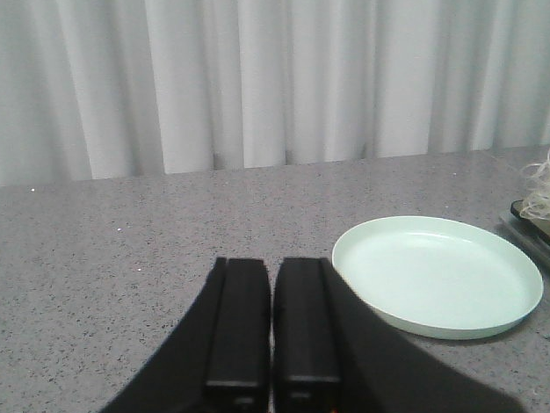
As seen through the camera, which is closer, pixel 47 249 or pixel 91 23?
pixel 47 249

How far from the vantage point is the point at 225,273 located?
105 mm

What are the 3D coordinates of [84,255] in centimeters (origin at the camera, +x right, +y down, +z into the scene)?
(-21.6, 5.5, 49.4)

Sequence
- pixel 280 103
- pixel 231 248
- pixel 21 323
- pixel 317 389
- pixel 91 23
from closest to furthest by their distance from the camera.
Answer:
pixel 317 389 → pixel 21 323 → pixel 231 248 → pixel 91 23 → pixel 280 103

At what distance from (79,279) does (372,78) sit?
541mm

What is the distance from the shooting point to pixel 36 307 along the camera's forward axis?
1.357 feet

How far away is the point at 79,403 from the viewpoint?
0.313 meters

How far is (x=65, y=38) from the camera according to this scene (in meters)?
0.613

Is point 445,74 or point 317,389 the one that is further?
point 445,74

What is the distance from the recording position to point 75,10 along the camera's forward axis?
602 mm

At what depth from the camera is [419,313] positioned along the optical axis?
1.250 feet

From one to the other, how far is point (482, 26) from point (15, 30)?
71.5cm

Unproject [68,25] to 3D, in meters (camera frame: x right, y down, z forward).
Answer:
(-0.294, -0.256, 0.605)

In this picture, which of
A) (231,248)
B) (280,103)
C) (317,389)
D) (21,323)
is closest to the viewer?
(317,389)

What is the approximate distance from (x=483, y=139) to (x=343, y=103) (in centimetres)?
26.4

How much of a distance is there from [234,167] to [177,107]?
0.475 feet

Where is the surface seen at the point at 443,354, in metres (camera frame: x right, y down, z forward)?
(0.129, 0.113, 0.339)

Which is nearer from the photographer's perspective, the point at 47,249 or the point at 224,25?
the point at 47,249

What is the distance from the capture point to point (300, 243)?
497 millimetres

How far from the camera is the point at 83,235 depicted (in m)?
0.537

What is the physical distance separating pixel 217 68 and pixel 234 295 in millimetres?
644

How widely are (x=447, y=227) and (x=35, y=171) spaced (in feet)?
2.109

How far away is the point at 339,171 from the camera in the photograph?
701 millimetres
